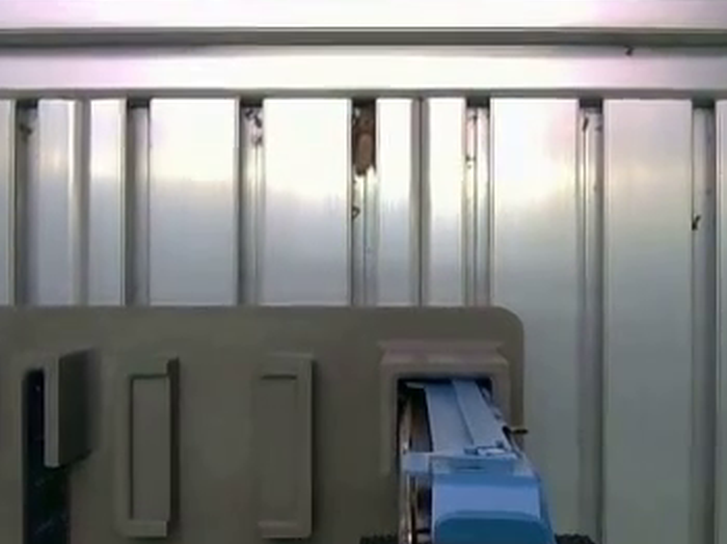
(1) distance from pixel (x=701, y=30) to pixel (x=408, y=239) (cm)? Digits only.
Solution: 12.5
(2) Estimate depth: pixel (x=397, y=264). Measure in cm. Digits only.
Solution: 28.7
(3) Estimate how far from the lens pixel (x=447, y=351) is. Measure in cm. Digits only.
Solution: 26.2
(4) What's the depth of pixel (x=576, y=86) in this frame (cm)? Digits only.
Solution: 28.1
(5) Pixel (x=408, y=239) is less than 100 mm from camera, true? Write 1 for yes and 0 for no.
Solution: 0
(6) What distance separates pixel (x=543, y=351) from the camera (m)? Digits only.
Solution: 0.284
